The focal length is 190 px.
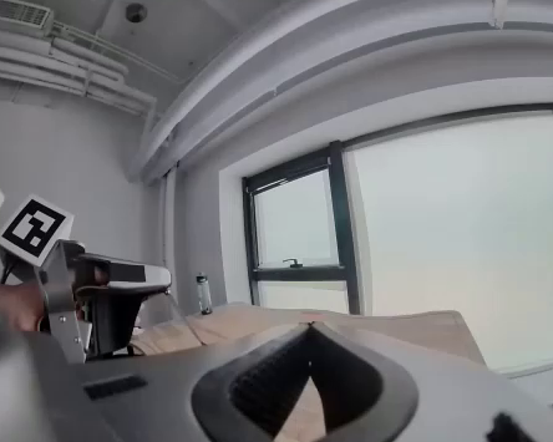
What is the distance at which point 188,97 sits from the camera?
1023 millimetres

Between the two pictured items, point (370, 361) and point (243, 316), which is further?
point (243, 316)

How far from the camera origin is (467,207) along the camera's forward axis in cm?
73.8

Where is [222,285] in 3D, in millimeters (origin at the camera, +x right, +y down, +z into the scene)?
(-453, 522, 1493)

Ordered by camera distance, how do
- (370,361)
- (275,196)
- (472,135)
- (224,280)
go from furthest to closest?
1. (275,196)
2. (224,280)
3. (472,135)
4. (370,361)

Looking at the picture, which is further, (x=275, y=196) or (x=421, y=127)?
(x=275, y=196)

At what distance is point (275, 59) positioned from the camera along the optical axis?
84.5 cm

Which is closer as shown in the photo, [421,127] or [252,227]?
[421,127]

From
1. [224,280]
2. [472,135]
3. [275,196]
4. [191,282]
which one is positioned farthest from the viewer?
[191,282]

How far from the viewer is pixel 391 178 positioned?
3.439ft

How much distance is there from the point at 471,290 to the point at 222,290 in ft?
5.757

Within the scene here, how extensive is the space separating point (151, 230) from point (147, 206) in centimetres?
30.6

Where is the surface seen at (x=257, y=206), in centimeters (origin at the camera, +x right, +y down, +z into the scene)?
(-18.2, -14.0, 178.0)

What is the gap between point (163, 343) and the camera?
70.5 centimetres

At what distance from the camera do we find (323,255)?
133.0 cm

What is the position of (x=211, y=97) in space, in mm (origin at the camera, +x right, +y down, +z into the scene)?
(-475, -848, 1184)

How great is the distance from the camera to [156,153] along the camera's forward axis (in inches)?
73.00

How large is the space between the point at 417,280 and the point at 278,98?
1462mm

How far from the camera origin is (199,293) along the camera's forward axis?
1.116m

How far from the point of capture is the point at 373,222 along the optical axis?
111.2 cm

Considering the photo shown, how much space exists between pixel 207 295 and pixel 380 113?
4.937 feet

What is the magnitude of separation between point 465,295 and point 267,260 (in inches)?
59.37

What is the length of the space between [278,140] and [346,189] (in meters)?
0.563
